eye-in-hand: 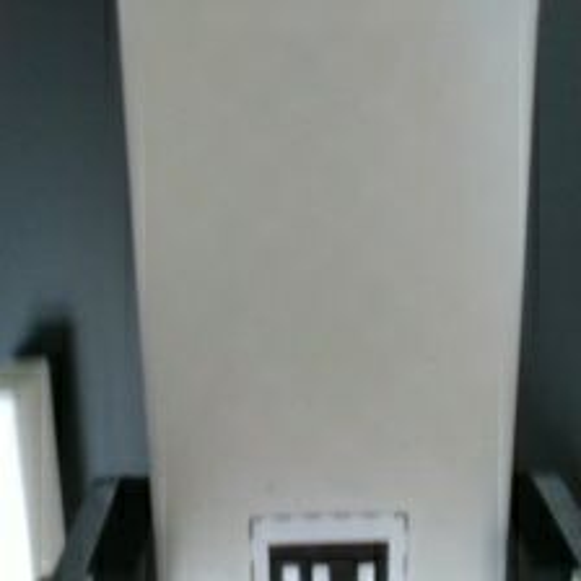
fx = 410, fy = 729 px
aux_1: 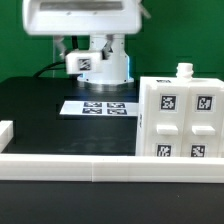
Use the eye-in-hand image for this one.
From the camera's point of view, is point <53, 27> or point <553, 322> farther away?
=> point <553, 322>
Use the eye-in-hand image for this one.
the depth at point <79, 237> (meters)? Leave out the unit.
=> 0.220
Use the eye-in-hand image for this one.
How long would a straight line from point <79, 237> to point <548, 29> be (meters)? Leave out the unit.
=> 0.256
